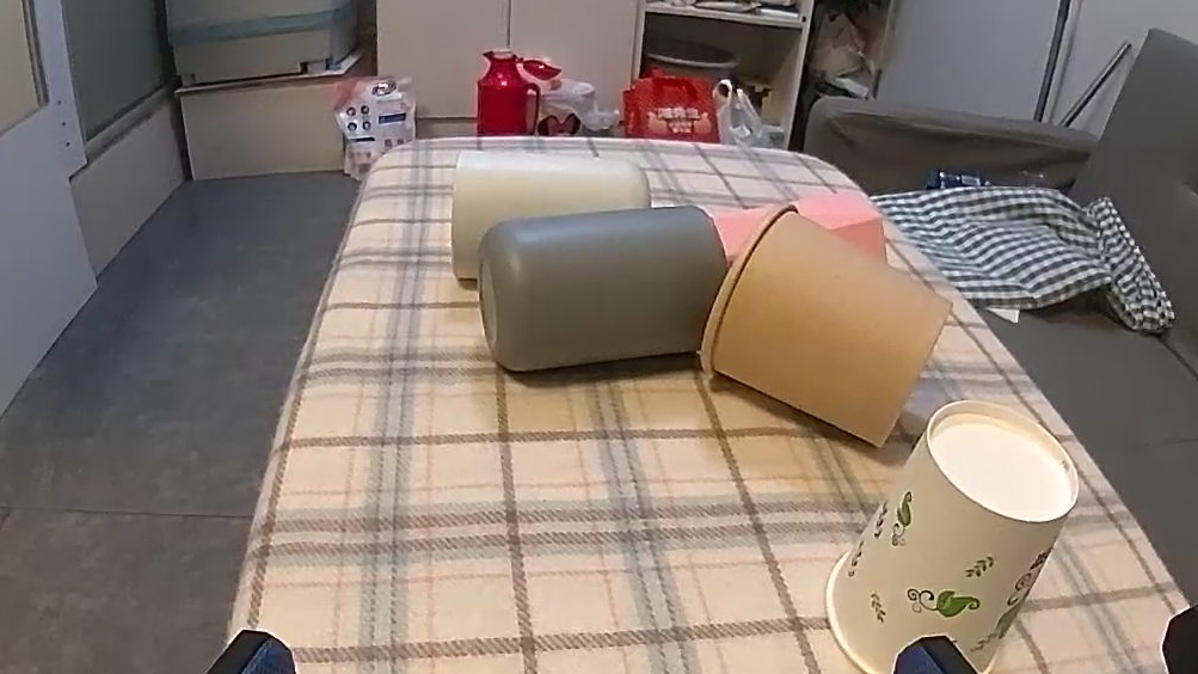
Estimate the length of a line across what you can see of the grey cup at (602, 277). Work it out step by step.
Real size ~ 6.6 cm
Opposite edges: (597, 213), (610, 362)
Size in pixels = sqrt((610 - 597)**2 + (362 - 213)**2) = 150 px
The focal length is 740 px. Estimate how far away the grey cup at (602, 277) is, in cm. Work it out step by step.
Depth = focal length * real size / size in pixels = 740 * 6.6 / 150 = 32.6 cm
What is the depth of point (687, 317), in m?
0.324
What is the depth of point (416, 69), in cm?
176.4
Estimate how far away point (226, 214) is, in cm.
160.5
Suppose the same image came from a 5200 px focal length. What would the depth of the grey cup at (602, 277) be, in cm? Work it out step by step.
Depth = focal length * real size / size in pixels = 5200 * 6.6 / 150 = 228.8 cm
